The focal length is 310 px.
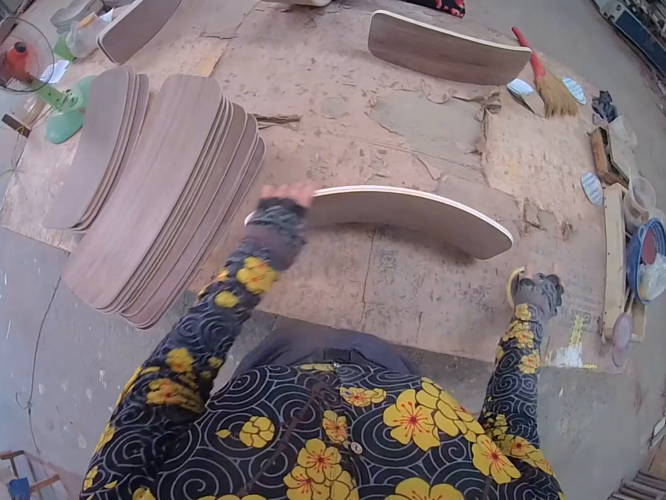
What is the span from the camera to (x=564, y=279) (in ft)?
2.33

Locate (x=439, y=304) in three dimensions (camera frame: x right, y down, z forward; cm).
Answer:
(24.6, 12.2, 67.7)

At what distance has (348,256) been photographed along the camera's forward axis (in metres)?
0.70

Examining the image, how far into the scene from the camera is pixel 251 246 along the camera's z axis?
0.47 m

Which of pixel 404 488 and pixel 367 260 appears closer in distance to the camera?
pixel 404 488

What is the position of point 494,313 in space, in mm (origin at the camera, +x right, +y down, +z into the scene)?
(396, 149, 674)

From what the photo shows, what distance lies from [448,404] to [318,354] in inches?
8.00

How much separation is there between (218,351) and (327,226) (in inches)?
15.54

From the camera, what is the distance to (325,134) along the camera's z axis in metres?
0.74

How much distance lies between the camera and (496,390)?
1.433 feet

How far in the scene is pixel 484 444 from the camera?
0.759 feet

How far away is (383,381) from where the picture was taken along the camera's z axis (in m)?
0.32

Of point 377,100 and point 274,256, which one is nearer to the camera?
point 274,256

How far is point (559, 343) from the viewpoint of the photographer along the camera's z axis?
670 mm

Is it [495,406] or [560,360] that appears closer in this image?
[495,406]

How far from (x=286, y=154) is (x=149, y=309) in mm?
480

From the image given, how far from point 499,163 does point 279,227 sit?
25.82 inches

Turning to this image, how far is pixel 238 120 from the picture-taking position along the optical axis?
2.005ft

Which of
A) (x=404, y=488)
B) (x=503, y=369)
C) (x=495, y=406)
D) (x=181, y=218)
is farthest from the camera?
(x=181, y=218)

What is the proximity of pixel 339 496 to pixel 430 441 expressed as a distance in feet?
0.34

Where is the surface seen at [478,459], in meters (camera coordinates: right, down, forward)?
(0.137, 0.184, 0.211)

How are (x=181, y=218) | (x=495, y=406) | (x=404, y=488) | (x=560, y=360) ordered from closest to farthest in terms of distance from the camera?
(x=404, y=488)
(x=495, y=406)
(x=181, y=218)
(x=560, y=360)

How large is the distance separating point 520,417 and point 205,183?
0.73m
